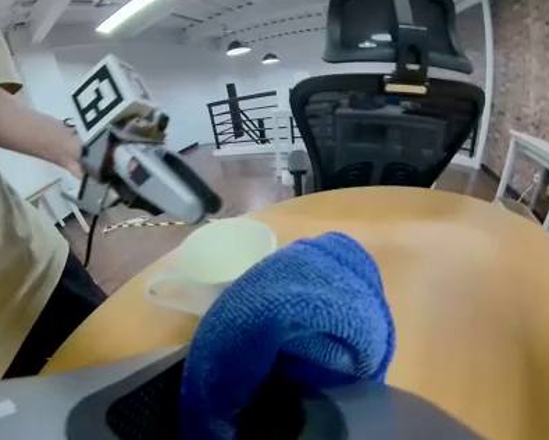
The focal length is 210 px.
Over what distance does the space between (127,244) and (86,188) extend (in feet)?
6.06

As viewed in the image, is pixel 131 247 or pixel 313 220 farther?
pixel 131 247

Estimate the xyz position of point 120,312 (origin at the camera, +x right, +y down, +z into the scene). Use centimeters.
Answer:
(-19.4, 11.9, 20.5)

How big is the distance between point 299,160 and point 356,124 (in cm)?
47.8

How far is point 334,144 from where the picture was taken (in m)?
0.62

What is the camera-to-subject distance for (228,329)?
0.07 metres

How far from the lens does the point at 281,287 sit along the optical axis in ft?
0.24

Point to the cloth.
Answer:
[293,313]

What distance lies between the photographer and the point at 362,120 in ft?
1.78

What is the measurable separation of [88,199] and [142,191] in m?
0.09

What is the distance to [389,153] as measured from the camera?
0.63m

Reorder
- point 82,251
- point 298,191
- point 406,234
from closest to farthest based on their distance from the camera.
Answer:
point 406,234 → point 298,191 → point 82,251

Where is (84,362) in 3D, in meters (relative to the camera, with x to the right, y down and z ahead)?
(-0.207, 0.163, 0.140)

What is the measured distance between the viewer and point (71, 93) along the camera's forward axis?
133 mm

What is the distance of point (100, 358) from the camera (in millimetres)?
150

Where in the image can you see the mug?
(218,255)

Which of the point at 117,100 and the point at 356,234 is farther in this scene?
the point at 356,234

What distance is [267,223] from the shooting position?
36.4cm

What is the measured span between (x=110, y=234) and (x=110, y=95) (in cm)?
225.6
